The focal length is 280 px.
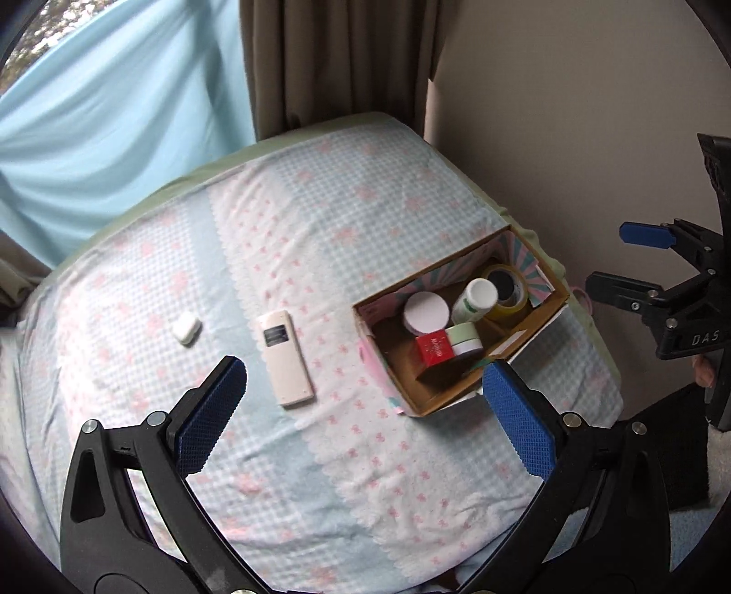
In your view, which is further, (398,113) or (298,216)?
(398,113)

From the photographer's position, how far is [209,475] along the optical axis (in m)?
0.32

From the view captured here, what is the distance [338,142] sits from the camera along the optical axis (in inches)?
26.81

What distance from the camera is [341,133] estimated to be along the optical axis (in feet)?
2.29

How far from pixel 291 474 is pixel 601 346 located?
25.07 inches

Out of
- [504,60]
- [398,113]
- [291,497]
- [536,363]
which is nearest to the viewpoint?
[291,497]

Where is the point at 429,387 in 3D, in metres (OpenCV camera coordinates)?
(0.098, 0.170, 0.411)

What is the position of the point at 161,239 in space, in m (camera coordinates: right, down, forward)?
(-0.482, -0.092, 0.530)

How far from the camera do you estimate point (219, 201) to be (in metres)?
0.58

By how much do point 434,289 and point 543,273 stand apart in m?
0.20

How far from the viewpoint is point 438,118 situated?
2.749ft

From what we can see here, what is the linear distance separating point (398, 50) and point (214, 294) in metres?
0.83

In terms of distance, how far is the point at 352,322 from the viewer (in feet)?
1.53

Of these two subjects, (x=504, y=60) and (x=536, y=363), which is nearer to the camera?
(x=536, y=363)

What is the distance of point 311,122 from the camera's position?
776 millimetres

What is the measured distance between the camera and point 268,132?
73.8 centimetres

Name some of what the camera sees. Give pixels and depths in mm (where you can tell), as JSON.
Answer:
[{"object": "cardboard box", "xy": [411, 398]}, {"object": "white remote", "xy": [286, 363], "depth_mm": 415}, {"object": "small white case", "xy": [186, 330], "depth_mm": 426}]

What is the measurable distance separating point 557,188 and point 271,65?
2.647 ft
